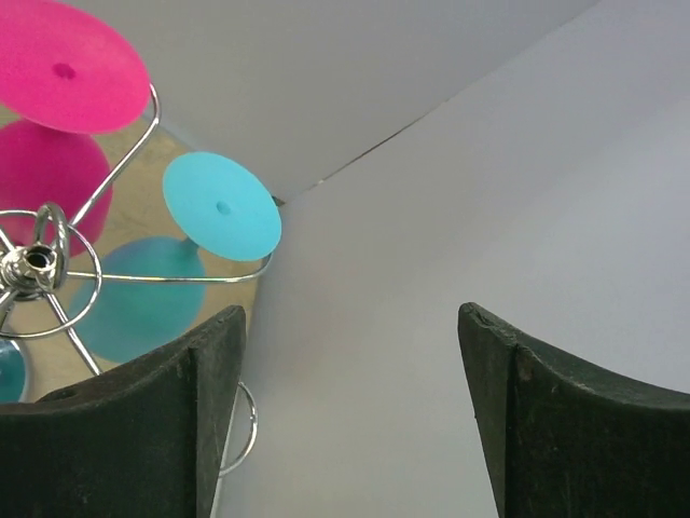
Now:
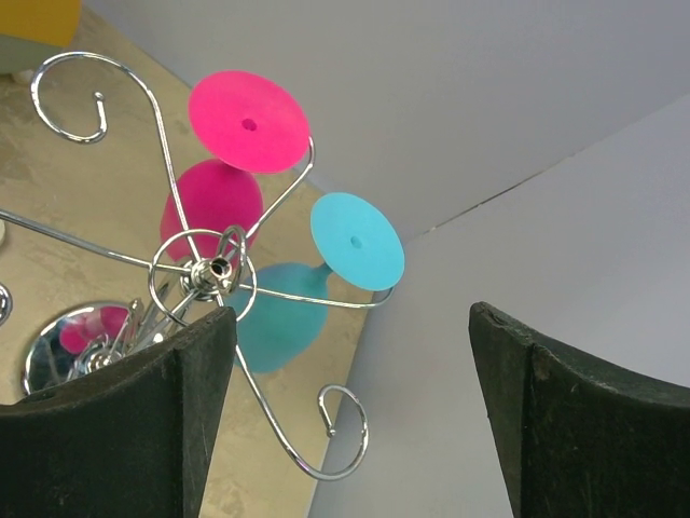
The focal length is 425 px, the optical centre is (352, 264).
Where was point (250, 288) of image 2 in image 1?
[94, 277]
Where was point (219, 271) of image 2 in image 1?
[41, 262]
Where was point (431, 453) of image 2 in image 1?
[335, 409]
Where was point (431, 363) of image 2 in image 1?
[328, 320]
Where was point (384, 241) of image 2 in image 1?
[256, 204]
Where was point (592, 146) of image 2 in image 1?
[463, 91]
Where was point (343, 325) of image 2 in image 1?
[233, 293]
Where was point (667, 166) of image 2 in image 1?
[529, 110]
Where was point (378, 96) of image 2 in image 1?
[244, 39]
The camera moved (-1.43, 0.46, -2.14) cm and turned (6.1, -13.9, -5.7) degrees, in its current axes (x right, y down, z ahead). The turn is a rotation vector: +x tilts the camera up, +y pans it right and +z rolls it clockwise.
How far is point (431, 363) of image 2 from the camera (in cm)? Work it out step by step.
Same point in image 1: (328, 320)
Lens distortion: small
With the camera's turn undone = (328, 320) rotated by (-6.1, 13.9, 5.7) degrees = (425, 371)
Disparity in y = 371 - 363 = 8 px, too small to triangulate
Depth by eye ≈ 57.8 cm
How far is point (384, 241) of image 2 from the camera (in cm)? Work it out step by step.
Same point in image 1: (256, 204)
Lens distortion: small
With the camera's turn undone = (256, 204) rotated by (-6.1, 13.9, 5.7) degrees = (365, 247)
Disparity in x = 365 - 384 = -19 px
Pixels from centre = 365 - 352 = 13 px
Depth = (focal length * move right - pixels from centre * move ahead) / disparity = (425 * (-1.43) - 13 * (-2.14)) / (-19) = (-607.75 - (-27.82)) / (-19) = -579.93 / (-19) = 30.5 cm
